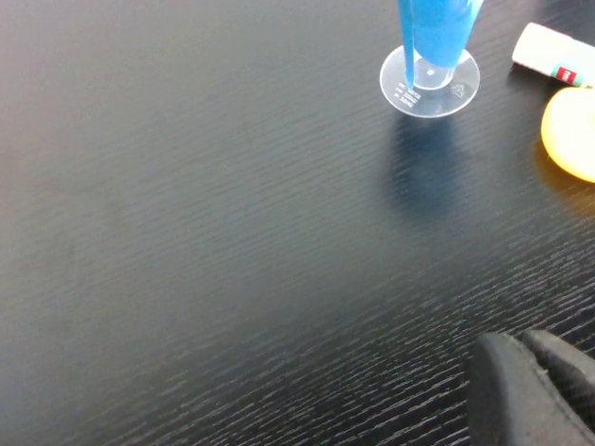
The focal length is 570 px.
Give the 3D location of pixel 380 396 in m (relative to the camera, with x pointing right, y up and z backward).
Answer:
(0.034, -0.072, -0.238)

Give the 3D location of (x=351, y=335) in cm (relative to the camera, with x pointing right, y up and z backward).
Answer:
(2.4, -4.9, -25.2)

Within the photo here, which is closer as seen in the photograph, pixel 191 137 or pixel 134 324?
pixel 134 324

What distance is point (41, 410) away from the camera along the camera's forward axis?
252 millimetres

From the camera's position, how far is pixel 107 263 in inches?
11.13

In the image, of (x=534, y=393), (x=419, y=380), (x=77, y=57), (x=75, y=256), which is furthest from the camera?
(x=77, y=57)

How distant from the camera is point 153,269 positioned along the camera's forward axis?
0.278m

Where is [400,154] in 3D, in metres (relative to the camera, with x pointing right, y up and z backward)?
(0.052, 0.035, -0.293)

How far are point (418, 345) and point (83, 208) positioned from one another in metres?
0.182

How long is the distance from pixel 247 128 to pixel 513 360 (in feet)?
0.773

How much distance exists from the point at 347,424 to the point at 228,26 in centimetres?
24.0

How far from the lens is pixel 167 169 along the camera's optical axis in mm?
306

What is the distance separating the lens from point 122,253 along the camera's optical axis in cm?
28.4

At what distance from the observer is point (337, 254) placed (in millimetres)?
271

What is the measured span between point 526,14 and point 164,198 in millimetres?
225

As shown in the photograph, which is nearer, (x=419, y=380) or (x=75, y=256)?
(x=419, y=380)

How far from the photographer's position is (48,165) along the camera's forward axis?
0.316m

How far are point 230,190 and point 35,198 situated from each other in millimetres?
105

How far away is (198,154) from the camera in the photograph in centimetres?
30.8

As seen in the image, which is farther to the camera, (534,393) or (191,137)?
(191,137)

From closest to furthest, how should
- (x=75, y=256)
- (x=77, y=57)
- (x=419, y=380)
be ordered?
(x=419, y=380) < (x=75, y=256) < (x=77, y=57)

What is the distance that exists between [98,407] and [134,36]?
22.2 cm

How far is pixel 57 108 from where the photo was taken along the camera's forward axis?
1.099ft
